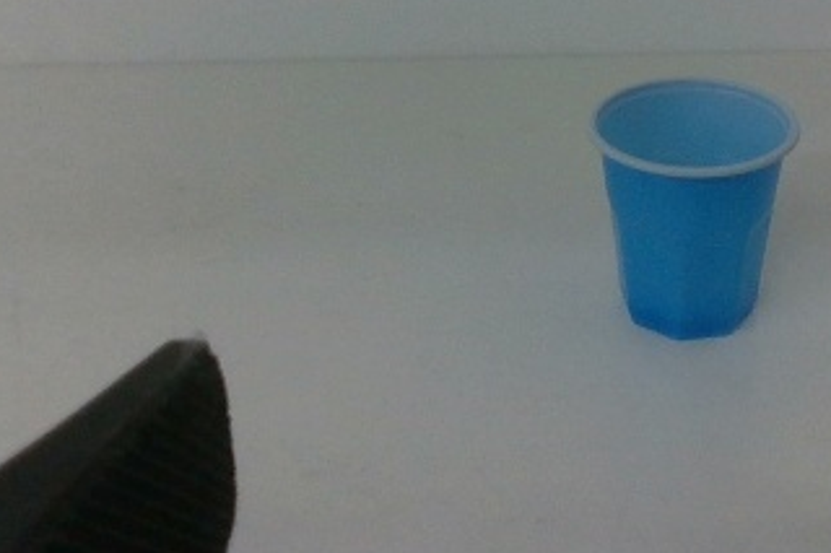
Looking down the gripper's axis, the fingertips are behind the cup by 0.306 m.
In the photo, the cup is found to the right of the gripper.
